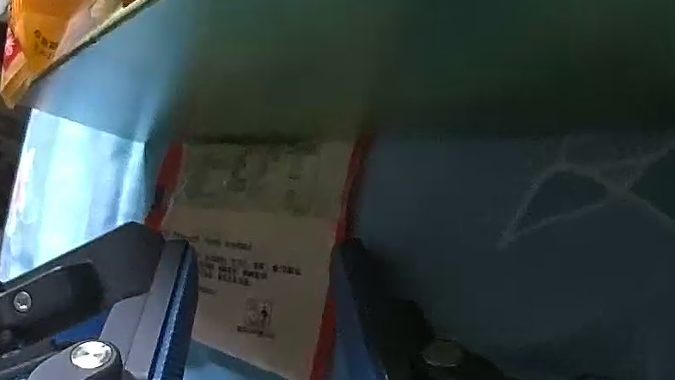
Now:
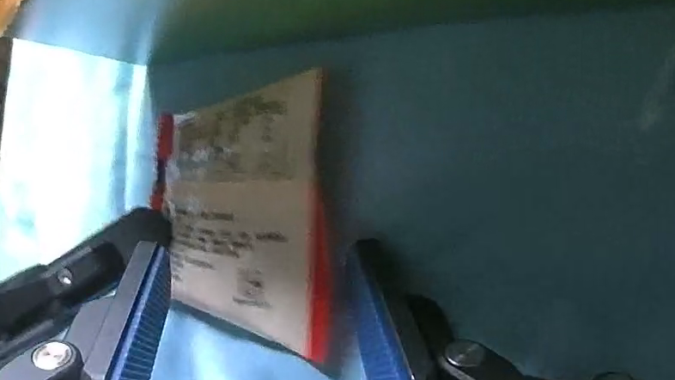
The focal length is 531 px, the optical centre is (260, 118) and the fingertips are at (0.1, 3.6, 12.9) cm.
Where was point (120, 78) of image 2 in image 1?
[121, 149]
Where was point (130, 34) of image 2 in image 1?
[129, 119]
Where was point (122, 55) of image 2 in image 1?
[122, 133]
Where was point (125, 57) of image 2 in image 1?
[125, 135]
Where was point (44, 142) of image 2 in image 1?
[50, 190]
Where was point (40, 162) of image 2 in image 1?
[46, 209]
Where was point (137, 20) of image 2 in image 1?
[134, 109]
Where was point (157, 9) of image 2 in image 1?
[153, 102]
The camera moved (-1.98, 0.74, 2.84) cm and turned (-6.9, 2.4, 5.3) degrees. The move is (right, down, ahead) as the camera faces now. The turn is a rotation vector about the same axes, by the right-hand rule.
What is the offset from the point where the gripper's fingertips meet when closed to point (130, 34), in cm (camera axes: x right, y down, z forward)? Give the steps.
Match in image 1: (129, 119)
Lens distortion: small
Corrected for the turn = (129, 119) rotated by (6.9, -2.4, -5.3) degrees = (102, 68)
Disparity in y = 68 - 34 = 34 px
Pixels from centre = 68 - 118 = -50 px
Depth = (focal length * move down - pixels from centre * move ahead) / disparity = (531 * 0.74 - (-50) * 2.84) / 34 = (392.94 - (-142)) / 34 = 534.94 / 34 = 15.7 cm
Right of the camera = (x - centre x) * depth / focal length = (130 - 260) * 15.7 / 531 = -3.8 cm
Down from the camera = (y - centre y) * depth / focal length = (34 - 118) * 15.7 / 531 = -2.5 cm
From the fingertips = (right, down, depth) - fingertips = (-3.8, -2.5, 15.7) - (0.1, 3.6, 12.9) = (-3.9, -6.1, 2.8) cm
Between the fingers? no
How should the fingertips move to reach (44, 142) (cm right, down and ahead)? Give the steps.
Match in image 1: (50, 190)
Lens distortion: large, but it mostly cancels out here
Corrected for the turn = (50, 190) rotated by (6.9, -2.4, -5.3) degrees = (31, 147)
Disparity in x = 31 - 44 = -13 px
Pixels from centre = 31 - 260 = -229 px
Depth = (focal length * move right - pixels from centre * move ahead) / disparity = (531 * (-1.98) - (-229) * 2.84) / (-13) = (-1051.38 - (-650.36)) / (-13) = -401.02 / (-13) = 30.8 cm
Right of the camera ≈ -13.3 cm
Down from the camera ≈ 1.5 cm
From the fingertips = (right, down, depth) - fingertips = (-13.3, 1.5, 30.8) - (0.1, 3.6, 12.9) = (-13.4, -2.1, 17.9) cm
Between the fingers? no
